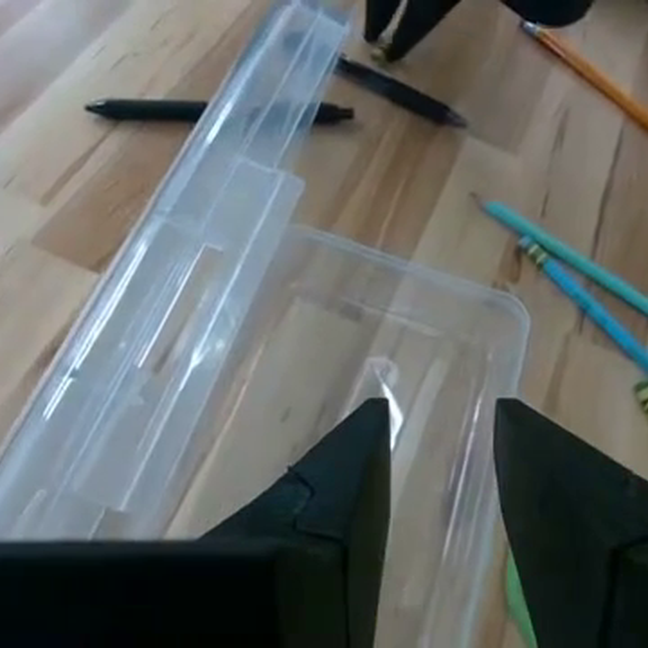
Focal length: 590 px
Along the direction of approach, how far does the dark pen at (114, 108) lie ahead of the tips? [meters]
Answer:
0.241 meters
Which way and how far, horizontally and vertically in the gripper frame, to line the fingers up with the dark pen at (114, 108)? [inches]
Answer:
left 6.5 inches, then up 2.4 inches
